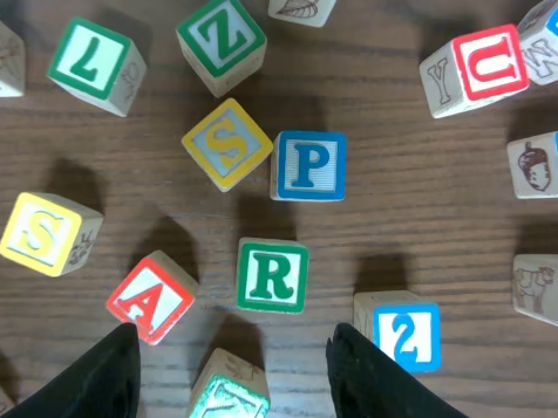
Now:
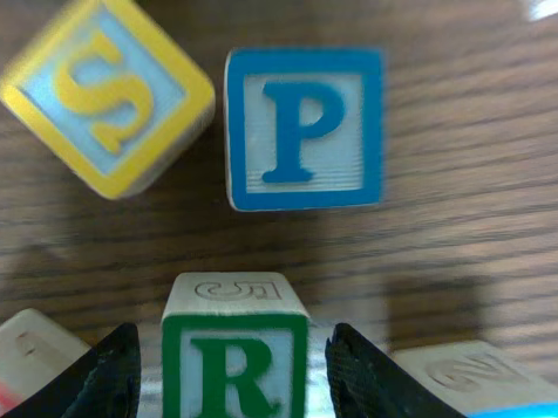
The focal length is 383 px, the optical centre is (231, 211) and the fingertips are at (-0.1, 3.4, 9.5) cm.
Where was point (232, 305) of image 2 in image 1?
[273, 241]
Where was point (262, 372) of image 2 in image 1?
[285, 274]
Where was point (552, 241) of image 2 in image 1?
[446, 237]
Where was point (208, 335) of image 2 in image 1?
[261, 253]
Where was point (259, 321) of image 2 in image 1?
[286, 249]
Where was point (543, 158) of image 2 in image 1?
[440, 191]
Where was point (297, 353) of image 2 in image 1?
[302, 265]
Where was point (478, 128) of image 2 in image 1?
[404, 172]
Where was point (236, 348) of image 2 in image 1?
[273, 261]
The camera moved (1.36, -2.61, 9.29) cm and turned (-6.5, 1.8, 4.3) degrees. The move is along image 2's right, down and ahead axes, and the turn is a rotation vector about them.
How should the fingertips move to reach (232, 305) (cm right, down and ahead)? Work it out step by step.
Same point in image 1: (273, 241)
Lens distortion: small
With the camera's turn undone = (273, 241) rotated by (6.5, -1.8, -4.3) degrees = (261, 195)
Disparity in y = 195 - 305 = -110 px
Pixels from centre = 195 - 211 = -16 px
Depth = (focal length * move down - pixels from centre * move ahead) / disparity = (383 * (-2.61) - (-16) * 9.29) / (-110) = (-999.63 - (-148.64)) / (-110) = -850.99 / (-110) = 7.7 cm
Right of the camera = (x - centre x) * depth / focal length = (232 - 231) * 7.7 / 383 = 0.0 cm
Down from the camera = (y - centre y) * depth / focal length = (305 - 211) * 7.7 / 383 = 1.9 cm
From the fingertips = (right, down, depth) - fingertips = (0.0, 1.9, 7.7) - (-0.1, 3.4, 9.5) = (0.1, -1.5, -1.8) cm
Between the fingers? no
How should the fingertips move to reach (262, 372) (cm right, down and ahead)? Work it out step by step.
Same point in image 1: (285, 274)
Lens distortion: small
With the camera's turn undone = (285, 274) rotated by (6.5, -1.8, -4.3) degrees = (275, 226)
Disparity in y = 226 - 372 = -146 px
Pixels from centre = 226 - 211 = 15 px
Depth = (focal length * move down - pixels from centre * move ahead) / disparity = (383 * (-2.61) - 15 * 9.29) / (-146) = (-999.63 - 139.35) / (-146) = -1138.98 / (-146) = 7.8 cm
Right of the camera = (x - centre x) * depth / focal length = (262 - 231) * 7.8 / 383 = 0.6 cm
Down from the camera = (y - centre y) * depth / focal length = (372 - 211) * 7.8 / 383 = 3.3 cm
From the fingertips = (right, down, depth) - fingertips = (0.6, 3.3, 7.8) - (-0.1, 3.4, 9.5) = (0.7, -0.1, -1.7) cm
Between the fingers? yes
